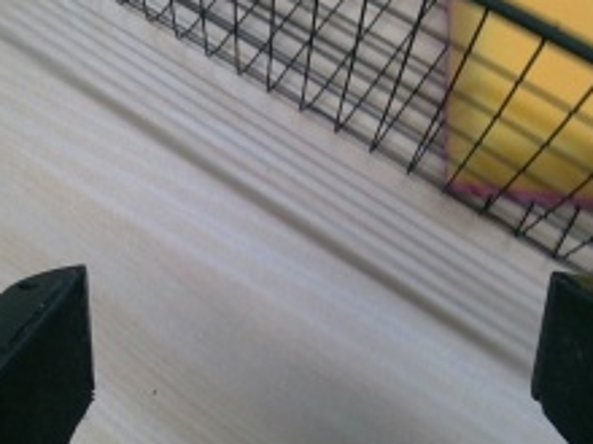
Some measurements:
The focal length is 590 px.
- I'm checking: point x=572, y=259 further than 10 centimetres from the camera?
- yes
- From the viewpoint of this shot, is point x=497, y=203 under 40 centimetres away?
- yes
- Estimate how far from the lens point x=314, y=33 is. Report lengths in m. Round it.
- about 0.20 metres
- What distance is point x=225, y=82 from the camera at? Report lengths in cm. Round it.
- about 20 centimetres
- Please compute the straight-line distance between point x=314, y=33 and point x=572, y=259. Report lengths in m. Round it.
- about 0.11 metres
